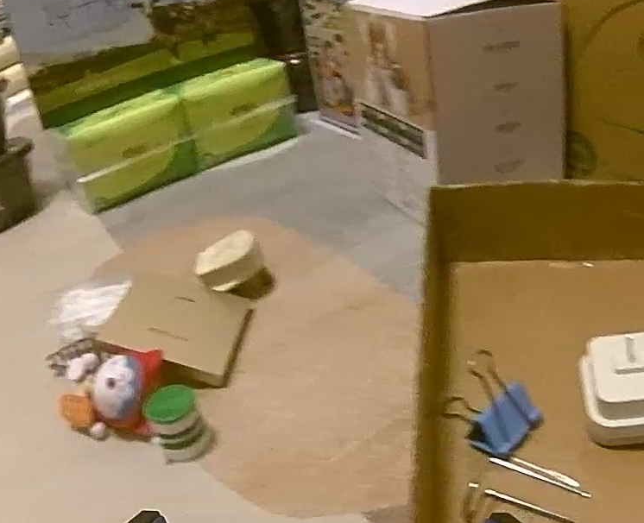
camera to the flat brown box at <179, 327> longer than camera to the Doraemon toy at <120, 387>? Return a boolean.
True
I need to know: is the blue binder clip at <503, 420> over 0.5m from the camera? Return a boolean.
False
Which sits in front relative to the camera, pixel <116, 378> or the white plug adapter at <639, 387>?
The white plug adapter at <639, 387>.
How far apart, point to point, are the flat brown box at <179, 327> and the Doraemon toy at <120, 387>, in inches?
2.9in.
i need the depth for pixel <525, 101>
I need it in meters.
0.485m.
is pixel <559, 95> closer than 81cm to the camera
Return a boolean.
True
